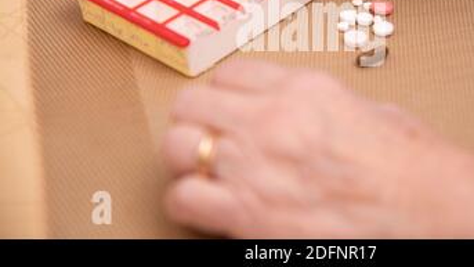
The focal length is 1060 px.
Between the pile of pill at (365, 21) and the gold ring at (206, 154), what's the distance?
=> 17.9 cm
Let me know whether the gold ring at (206, 154) is farther from the camera than 100 cm. Write 1 for yes and 0 for no.
=> 0
Quick one: depth of the pile of pill at (365, 21)?
=> 68.5 cm
Depth estimate for the point at (176, 61), please.
=> 64.1 cm
What depth does the camera see the point at (455, 159) at?
=> 55.0 cm
Distance of the point at (49, 168) from the lens?
=> 58.9 cm
How far away from the viewer does the point at (118, 26) sit?
=> 65.9 cm
